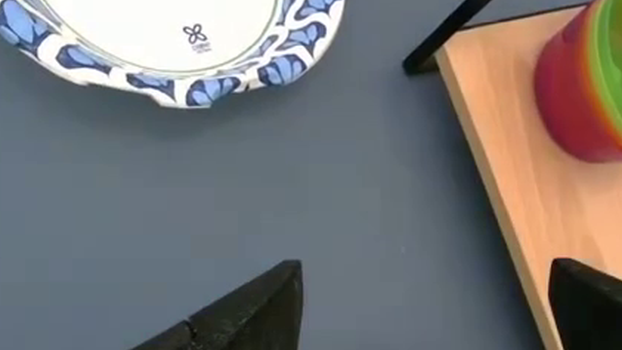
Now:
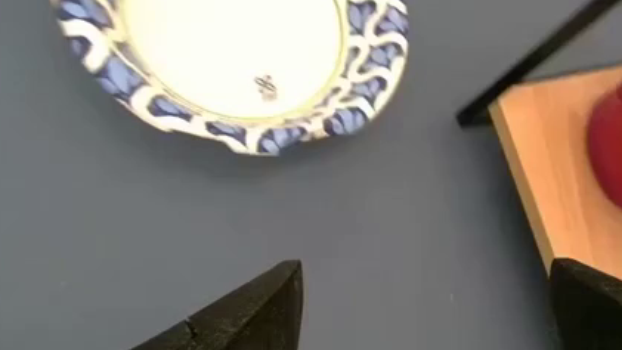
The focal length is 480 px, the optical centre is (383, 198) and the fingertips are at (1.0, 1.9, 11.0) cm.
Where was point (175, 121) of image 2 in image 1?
[91, 74]
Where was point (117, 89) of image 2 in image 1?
[19, 38]
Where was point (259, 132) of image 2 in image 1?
[188, 84]
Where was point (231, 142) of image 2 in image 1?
[157, 95]
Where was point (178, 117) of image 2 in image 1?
[94, 69]
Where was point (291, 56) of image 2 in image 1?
[222, 3]
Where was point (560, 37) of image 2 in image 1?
out of view
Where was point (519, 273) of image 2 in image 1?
[470, 223]
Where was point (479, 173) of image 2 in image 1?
[427, 123]
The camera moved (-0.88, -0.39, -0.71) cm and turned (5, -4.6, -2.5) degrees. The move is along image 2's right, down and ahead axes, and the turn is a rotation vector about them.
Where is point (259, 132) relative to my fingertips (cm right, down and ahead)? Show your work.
In image 1: (188, 84)
Lens distortion: small
With the camera's turn undone = (188, 84) rotated by (-5, 4.6, 2.5) degrees = (238, 123)
Shift in x = 238 - 259 = -21 px
Pixels from centre = 238 - 383 = -145 px
Depth = (focal length · move right - pixels from centre · move ahead) / shift = (480 · (-0.88) - (-145) · (-0.71)) / (-21) = (-422.4 - 102.95) / (-21) = -525.35 / (-21) = 25.0 cm
Right of the camera = (x - centre x) · depth / focal length = (259 - 383) · 25.0 / 480 = -6.5 cm
Down from the camera = (y - centre y) · depth / focal length = (132 - 198) · 25.0 / 480 = -3.4 cm
From the fingertips = (right, down, depth) - fingertips = (-6.5, -3.4, 25.0) - (1.0, 1.9, 11.0) = (-7.5, -5.3, 14.0) cm
Between the fingers? no
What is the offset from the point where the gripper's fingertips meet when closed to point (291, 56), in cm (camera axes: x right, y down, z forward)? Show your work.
In image 1: (222, 3)
Lens distortion: small
With the camera's turn undone = (222, 3) rotated by (-5, 4.6, 2.5) degrees = (275, 48)
Shift in x = 275 - 291 = -16 px
Pixels from centre = 275 - 383 = -108 px
Depth = (focal length · move right - pixels from centre · move ahead) / shift = (480 · (-0.88) - (-108) · (-0.71)) / (-16) = (-422.4 - 76.68) / (-16) = -499.08 / (-16) = 31.2 cm
Right of the camera = (x - centre x) · depth / focal length = (291 - 383) · 31.2 / 480 = -6.0 cm
Down from the camera = (y - centre y) · depth / focal length = (56 - 198) · 31.2 / 480 = -9.2 cm
From the fingertips = (right, down, depth) - fingertips = (-6.0, -9.2, 31.2) - (1.0, 1.9, 11.0) = (-7.0, -11.1, 20.2) cm
Between the fingers? no
